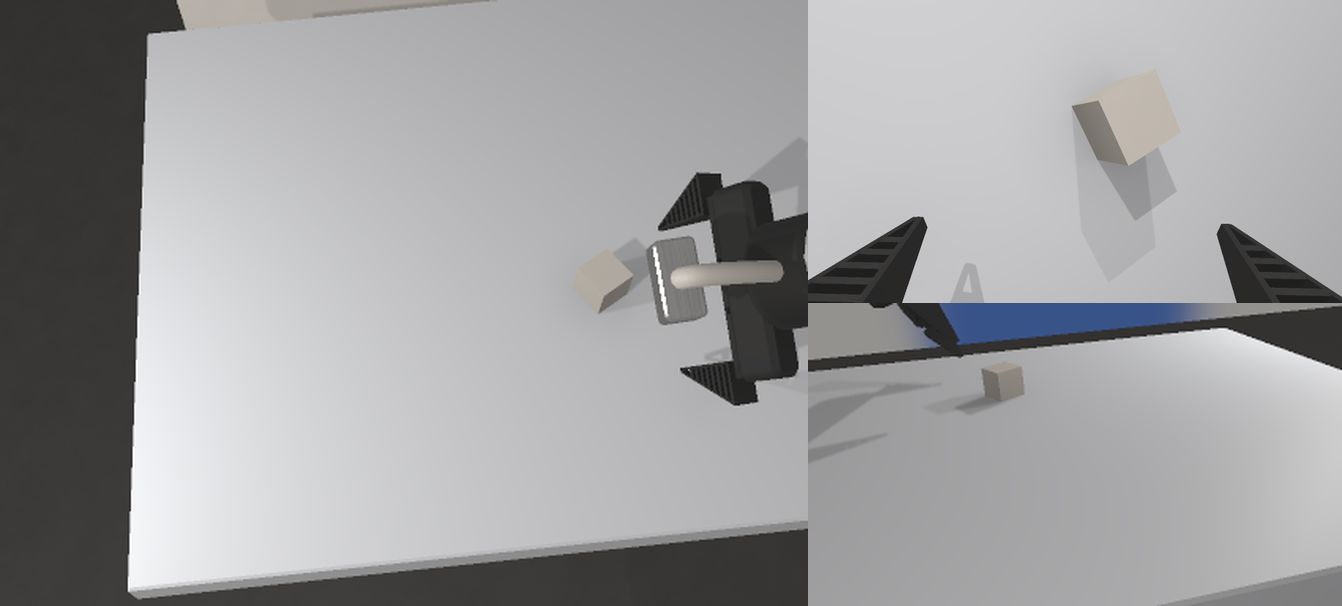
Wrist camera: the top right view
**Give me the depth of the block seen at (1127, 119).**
0.132 m

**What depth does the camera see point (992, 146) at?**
0.142 m

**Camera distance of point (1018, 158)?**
0.147 m

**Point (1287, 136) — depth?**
0.213 m

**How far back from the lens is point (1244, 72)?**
0.195 m

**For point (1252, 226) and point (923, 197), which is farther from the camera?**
point (1252, 226)

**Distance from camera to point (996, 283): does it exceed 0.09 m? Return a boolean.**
true

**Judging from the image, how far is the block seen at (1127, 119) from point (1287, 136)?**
0.144 m

